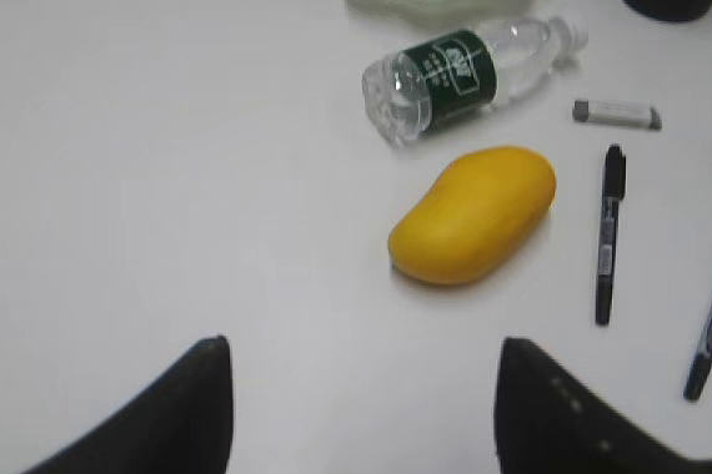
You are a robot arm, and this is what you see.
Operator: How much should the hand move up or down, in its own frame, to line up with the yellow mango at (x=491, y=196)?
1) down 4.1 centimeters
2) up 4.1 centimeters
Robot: 1
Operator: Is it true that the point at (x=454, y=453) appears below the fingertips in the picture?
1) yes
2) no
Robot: 1
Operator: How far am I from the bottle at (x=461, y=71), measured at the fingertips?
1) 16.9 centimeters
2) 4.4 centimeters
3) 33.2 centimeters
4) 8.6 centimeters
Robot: 3
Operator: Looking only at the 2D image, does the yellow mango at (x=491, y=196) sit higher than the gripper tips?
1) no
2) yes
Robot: 2
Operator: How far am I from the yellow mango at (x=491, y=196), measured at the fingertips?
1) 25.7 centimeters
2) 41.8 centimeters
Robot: 1
